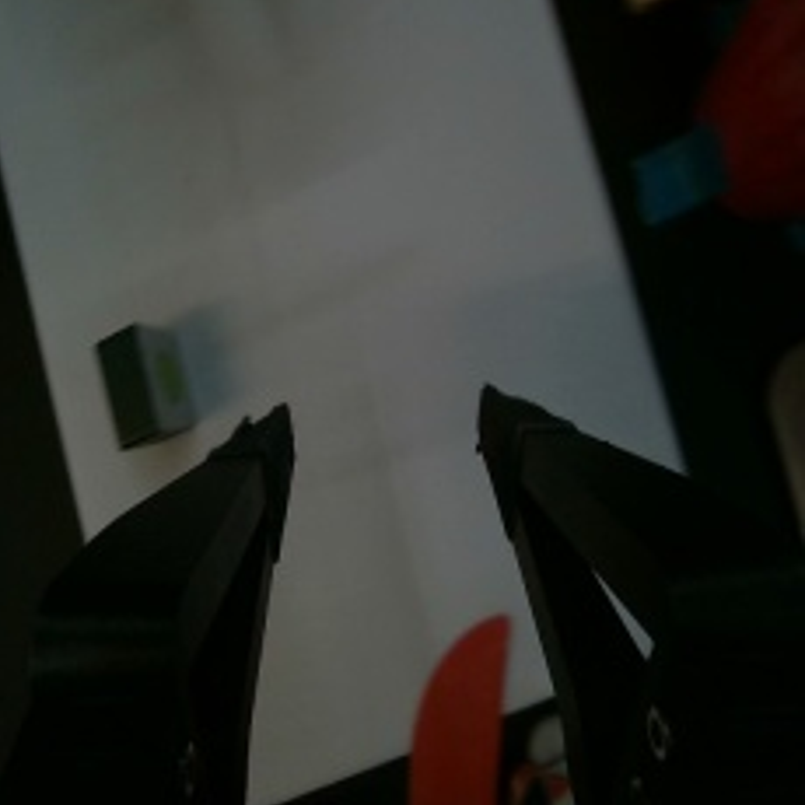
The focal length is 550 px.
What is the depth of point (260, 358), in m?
0.257
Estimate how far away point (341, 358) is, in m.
0.253
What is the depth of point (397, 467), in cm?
24.9
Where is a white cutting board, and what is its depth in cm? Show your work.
Pixel: (344, 155)
Endpoints: (52, 384), (611, 228)
Size in the image = sqrt((611 - 52)^2 + (384 - 228)^2) = 580 px
Real size ≈ 27.1 cm
Depth = focal length * real size / size in the image = 550 * 27.1 / 580 = 25.7 cm
